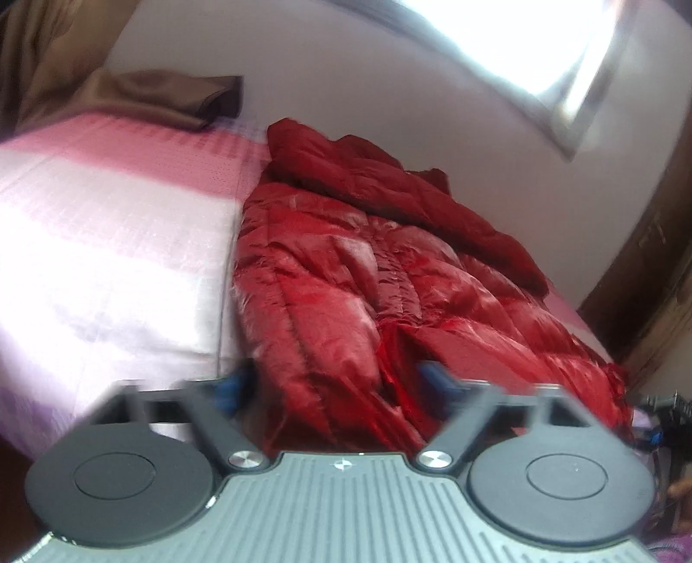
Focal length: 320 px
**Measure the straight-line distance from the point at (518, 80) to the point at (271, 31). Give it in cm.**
57

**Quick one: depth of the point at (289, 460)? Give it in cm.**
6

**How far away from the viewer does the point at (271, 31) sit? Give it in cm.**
49

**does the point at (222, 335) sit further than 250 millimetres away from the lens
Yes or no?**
no

